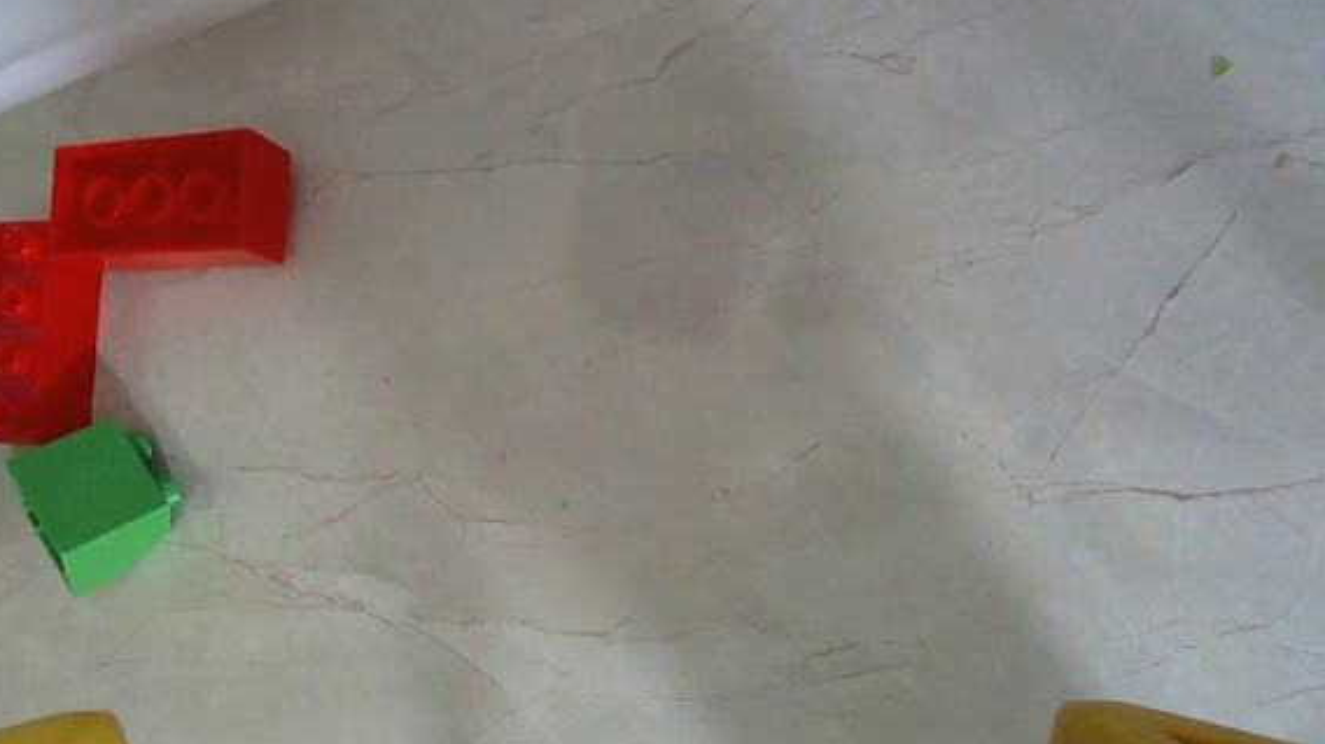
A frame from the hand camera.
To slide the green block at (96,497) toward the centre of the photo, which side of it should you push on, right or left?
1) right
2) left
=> 2
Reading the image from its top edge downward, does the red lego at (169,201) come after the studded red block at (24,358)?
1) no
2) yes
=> 1
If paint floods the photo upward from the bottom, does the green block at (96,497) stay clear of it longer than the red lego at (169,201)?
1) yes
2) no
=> 2
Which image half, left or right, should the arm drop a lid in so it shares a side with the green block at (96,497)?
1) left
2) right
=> 1
